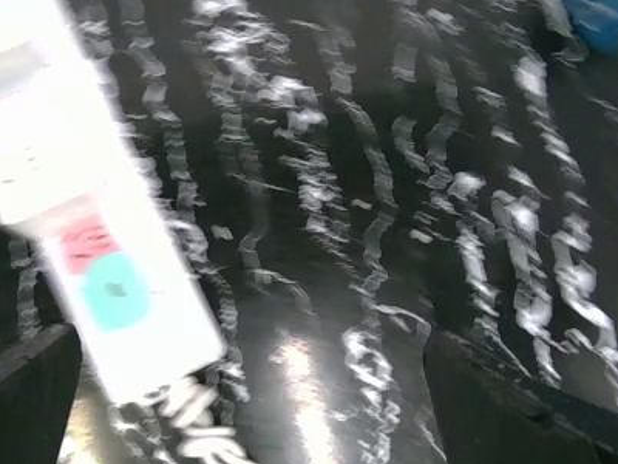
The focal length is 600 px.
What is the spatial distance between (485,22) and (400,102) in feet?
0.32

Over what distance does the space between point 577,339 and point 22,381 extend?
425 millimetres

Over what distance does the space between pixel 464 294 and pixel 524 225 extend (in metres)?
0.07

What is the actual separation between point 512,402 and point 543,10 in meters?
0.46

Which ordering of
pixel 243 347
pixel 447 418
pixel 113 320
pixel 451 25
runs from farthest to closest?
pixel 451 25 > pixel 243 347 > pixel 113 320 > pixel 447 418

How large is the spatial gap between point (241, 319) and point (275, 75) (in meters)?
0.18

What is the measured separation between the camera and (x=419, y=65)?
46.7cm

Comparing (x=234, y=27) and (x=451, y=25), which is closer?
(x=234, y=27)

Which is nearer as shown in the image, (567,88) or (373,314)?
(373,314)

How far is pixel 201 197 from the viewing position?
422 mm

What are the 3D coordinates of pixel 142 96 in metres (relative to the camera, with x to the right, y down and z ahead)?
(-0.119, -0.096, 0.428)

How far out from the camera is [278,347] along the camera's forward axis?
0.41 metres

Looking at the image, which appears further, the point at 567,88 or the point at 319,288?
the point at 567,88

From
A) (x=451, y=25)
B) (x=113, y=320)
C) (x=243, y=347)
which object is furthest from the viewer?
(x=451, y=25)

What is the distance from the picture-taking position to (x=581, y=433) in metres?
0.09

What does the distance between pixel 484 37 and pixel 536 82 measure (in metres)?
0.05

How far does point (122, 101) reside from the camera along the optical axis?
0.42m

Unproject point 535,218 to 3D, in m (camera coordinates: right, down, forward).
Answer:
(0.167, -0.009, 0.460)

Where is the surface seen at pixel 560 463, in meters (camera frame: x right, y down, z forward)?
(0.035, 0.033, 0.086)

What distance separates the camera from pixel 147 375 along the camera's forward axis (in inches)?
14.42

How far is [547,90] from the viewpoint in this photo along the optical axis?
0.48 meters

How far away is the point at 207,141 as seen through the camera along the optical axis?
43.0 cm

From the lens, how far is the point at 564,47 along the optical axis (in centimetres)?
49.0
